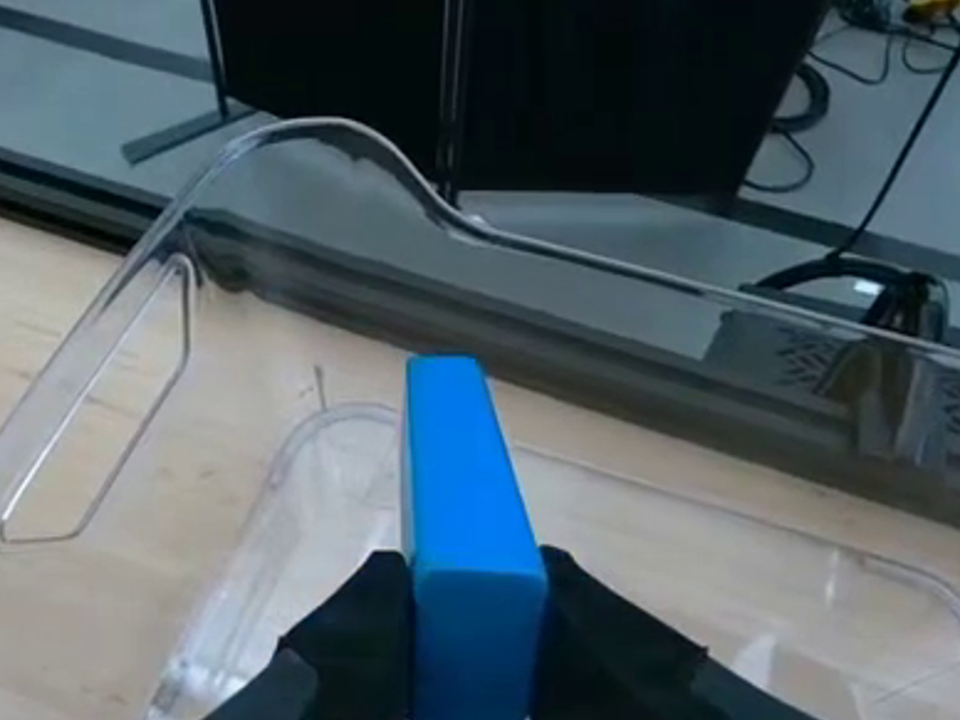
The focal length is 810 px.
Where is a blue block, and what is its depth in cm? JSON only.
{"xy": [481, 585], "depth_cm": 9.3}
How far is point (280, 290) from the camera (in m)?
0.298
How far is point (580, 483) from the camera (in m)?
0.265
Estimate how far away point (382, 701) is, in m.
0.065
